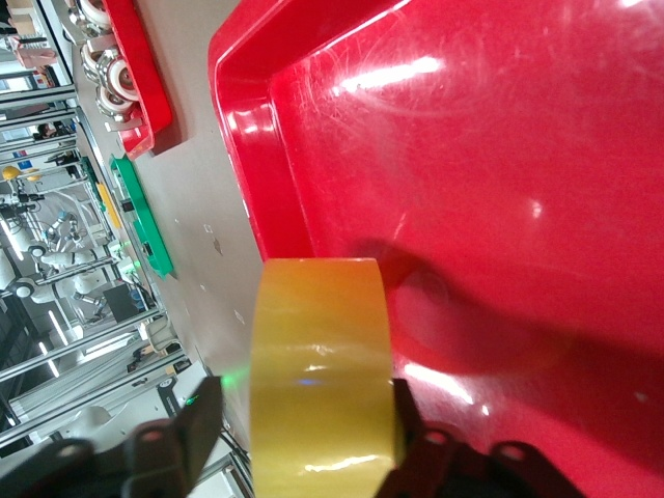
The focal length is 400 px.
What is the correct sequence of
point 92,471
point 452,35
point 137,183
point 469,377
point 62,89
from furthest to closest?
1. point 62,89
2. point 137,183
3. point 469,377
4. point 452,35
5. point 92,471

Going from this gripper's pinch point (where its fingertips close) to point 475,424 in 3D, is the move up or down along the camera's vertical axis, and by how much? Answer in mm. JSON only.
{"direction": "down", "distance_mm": 24}

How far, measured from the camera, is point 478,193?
140 millimetres

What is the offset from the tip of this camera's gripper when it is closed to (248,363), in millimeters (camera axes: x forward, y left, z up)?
(468, 125, -118)

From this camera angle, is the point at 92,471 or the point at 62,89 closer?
the point at 92,471

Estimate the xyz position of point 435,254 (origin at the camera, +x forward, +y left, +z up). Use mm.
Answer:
(171, -43, -2)

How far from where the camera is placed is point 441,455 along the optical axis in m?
0.10

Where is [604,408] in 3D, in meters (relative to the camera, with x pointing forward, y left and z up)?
(0.129, -0.087, -0.051)

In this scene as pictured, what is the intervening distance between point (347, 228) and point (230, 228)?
240 mm

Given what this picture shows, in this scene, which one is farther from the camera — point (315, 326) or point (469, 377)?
point (469, 377)

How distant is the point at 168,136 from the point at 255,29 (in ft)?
1.23

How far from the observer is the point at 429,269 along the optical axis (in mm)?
178

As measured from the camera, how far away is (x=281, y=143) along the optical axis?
0.815 feet

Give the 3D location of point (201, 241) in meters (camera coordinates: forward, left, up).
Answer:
(0.591, 0.196, 0.014)

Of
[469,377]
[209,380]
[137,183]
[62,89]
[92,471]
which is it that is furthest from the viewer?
[62,89]

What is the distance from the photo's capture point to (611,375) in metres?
0.12

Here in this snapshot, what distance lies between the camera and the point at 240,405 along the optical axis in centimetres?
88.3

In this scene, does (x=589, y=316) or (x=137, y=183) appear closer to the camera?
(x=589, y=316)

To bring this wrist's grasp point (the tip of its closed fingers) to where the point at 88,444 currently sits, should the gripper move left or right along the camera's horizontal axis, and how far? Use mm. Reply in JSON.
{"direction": "left", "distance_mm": 59}

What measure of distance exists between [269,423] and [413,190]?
105mm

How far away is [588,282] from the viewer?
0.12m

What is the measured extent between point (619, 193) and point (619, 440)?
83 millimetres

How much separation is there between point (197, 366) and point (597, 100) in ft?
4.20

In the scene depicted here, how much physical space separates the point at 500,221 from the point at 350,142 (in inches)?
3.36

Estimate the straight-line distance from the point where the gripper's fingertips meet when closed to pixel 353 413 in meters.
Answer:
0.04

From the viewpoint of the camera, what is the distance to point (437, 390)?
0.681ft

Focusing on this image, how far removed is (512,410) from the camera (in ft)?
0.54
